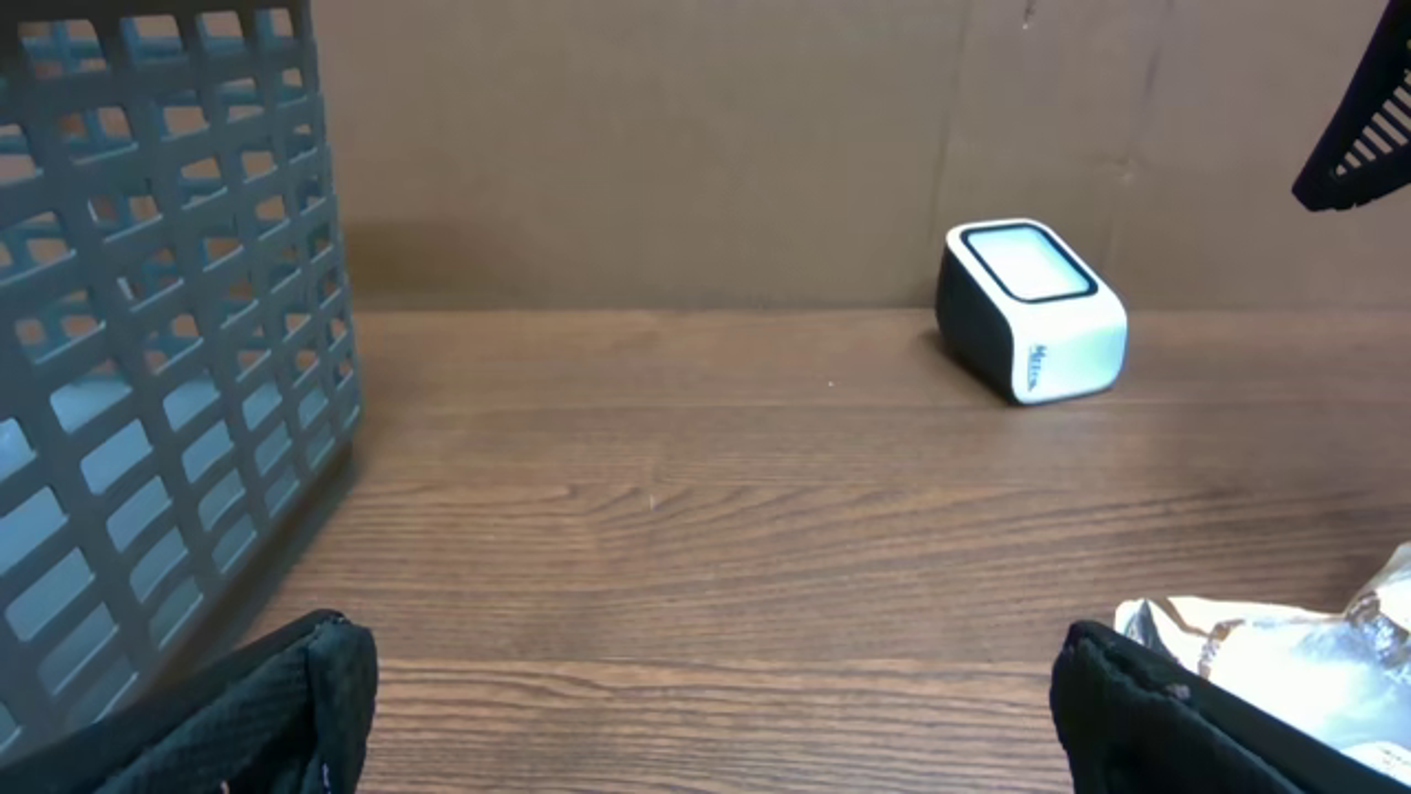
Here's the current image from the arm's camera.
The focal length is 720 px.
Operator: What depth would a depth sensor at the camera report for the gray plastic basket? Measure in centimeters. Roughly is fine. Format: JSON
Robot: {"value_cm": 25}
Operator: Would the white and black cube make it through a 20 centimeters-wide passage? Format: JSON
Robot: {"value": true}
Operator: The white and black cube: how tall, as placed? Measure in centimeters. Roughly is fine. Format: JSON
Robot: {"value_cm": 9}
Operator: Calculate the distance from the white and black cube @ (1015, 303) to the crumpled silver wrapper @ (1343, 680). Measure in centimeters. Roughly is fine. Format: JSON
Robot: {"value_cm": 26}
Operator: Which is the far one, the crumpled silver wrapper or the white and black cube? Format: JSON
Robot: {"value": "white and black cube"}
